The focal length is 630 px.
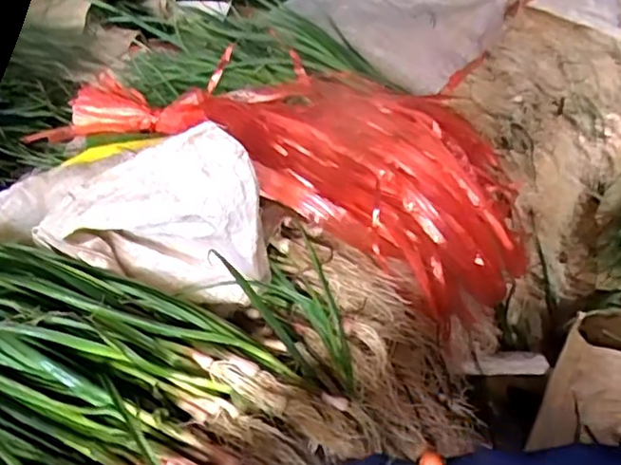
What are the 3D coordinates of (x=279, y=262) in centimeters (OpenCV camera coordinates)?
(-3.0, 2.9, 61.8)

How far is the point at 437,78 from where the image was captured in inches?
35.90

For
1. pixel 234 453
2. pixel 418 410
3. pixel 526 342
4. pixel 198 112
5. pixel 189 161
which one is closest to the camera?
pixel 189 161

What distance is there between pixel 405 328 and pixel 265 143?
251mm

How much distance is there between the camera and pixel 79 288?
1.744 feet

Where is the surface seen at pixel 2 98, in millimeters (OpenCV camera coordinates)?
(-521, -227, 1072)

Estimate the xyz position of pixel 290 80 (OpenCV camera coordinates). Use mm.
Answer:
(-26, -196, 816)

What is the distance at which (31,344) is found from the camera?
0.498 m

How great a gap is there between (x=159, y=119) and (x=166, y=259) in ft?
0.895

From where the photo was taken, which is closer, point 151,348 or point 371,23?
point 151,348

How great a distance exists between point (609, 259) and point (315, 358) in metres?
0.984

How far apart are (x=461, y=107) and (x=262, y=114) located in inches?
12.23

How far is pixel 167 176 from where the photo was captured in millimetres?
451

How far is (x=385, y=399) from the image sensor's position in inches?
22.85

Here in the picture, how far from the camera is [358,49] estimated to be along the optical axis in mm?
924

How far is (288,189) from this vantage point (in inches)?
24.65

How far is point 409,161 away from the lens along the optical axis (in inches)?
28.21

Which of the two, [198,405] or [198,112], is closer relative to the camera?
[198,405]

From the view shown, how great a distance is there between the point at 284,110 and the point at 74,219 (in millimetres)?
343

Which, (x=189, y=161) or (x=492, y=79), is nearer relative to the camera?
(x=189, y=161)

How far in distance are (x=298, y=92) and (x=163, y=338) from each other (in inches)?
15.40

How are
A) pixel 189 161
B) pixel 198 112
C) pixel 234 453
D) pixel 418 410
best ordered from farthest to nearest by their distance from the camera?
pixel 198 112 → pixel 418 410 → pixel 234 453 → pixel 189 161

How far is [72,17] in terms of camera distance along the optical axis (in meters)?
1.275
